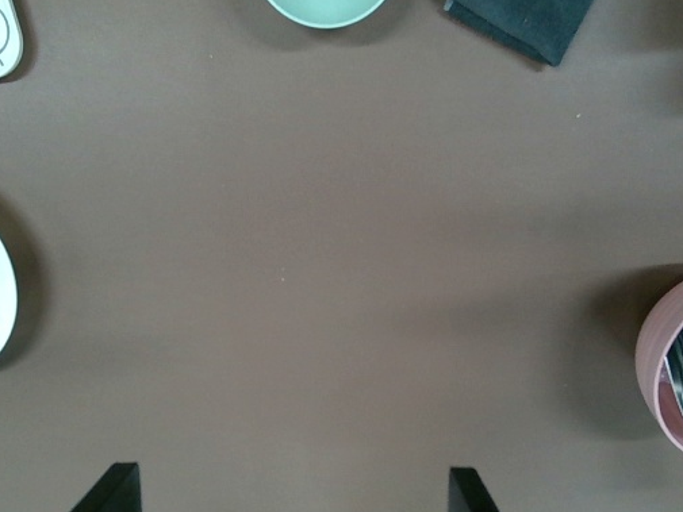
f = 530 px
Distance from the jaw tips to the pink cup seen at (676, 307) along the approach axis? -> 29.9cm.
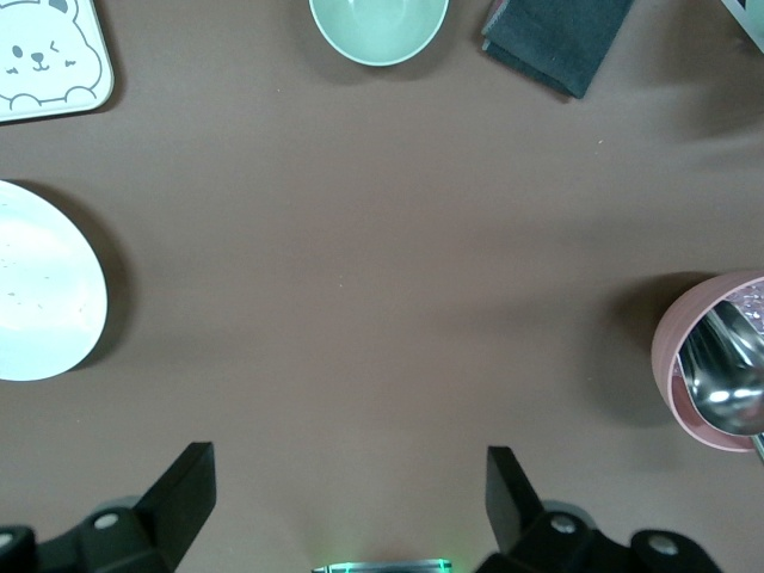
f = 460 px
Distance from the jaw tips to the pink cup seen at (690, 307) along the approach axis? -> 30.1cm.
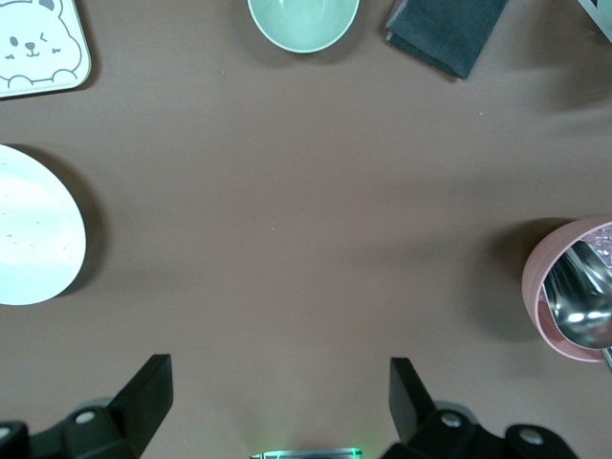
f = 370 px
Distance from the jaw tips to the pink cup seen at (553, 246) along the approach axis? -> 30.1cm.
